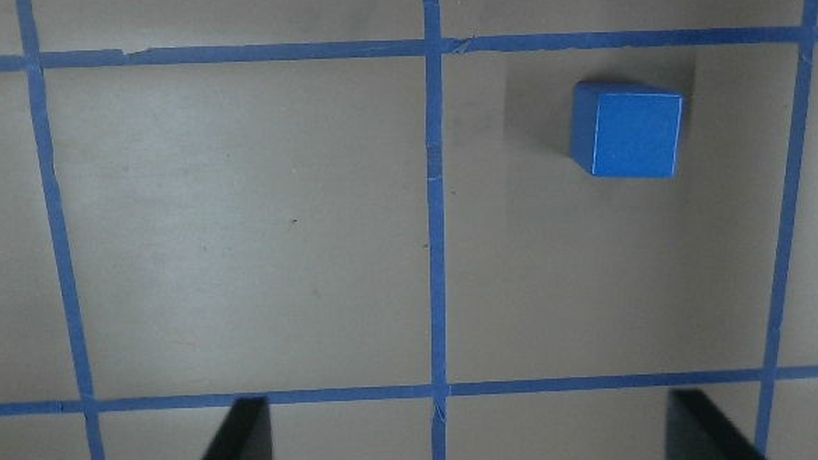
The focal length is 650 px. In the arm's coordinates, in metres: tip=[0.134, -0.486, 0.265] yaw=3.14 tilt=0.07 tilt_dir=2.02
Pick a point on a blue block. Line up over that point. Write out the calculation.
Blue block: at (626, 124)
Where the gripper would land: (422, 189)
Gap right in the image ≈ 0.114 m
Gap up in the image ≈ 0.045 m
Image right, in the arm's axes = (cos(yaw), sin(yaw)) = (cos(3.14), sin(3.14)) = (-1.000, 0.002)
Image up, in the arm's axes = (-sin(yaw), cos(yaw)) = (-0.002, -1.000)
Move = gap right * image right + gap up * image up = 0.114 * (-1.000, 0.002) + 0.045 * (-0.002, -1.000) = (-0.114, -0.045) m
Target = tip + move = (0.134, -0.486) + (-0.114, -0.045) = (0.020, -0.531) m
Length of the move = sqrt((-0.114)^2 + (-0.045)^2) = 0.123 m
Lined up before the move (within 0.02 m)? 0.123 >= 0.02, so no
